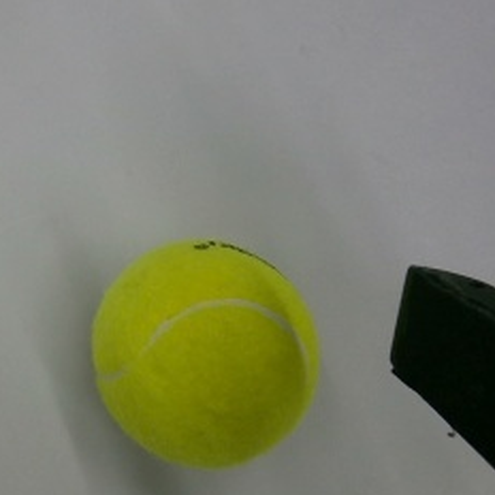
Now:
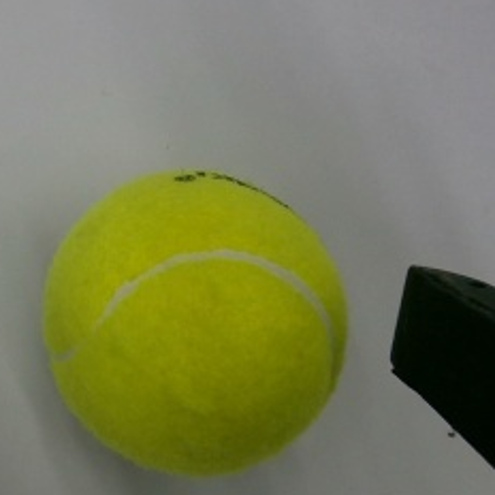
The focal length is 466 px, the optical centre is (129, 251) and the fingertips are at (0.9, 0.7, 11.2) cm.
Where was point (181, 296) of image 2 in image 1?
[204, 330]
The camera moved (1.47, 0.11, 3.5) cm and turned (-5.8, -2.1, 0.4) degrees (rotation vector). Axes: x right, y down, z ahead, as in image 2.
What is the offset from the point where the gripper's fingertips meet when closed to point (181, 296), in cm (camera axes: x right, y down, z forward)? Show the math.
Same point in image 1: (204, 330)
Lens distortion: small
Corrected for the turn = (204, 330) rotated by (5.8, 2.1, -0.4) degrees = (221, 282)
Shift in x = 221 - 181 = 40 px
Pixels from centre = 221 - 129 = 92 px
Depth = (focal length * move right - pixels from centre * move ahead) / shift = (466 * 1.47 - 92 * 3.5) / 40 = (685.02 - 322) / 40 = 363.02 / 40 = 9.1 cm
Right of the camera = (x - centre x) * depth / focal length = (181 - 129) * 9.1 / 466 = 1.0 cm
Down from the camera = (y - centre y) * depth / focal length = (296 - 251) * 9.1 / 466 = 0.9 cm
From the fingertips = (right, down, depth) - fingertips = (1.0, 0.9, 9.1) - (0.9, 0.7, 11.2) = (0.1, 0.2, -2.1) cm
Between the fingers? yes
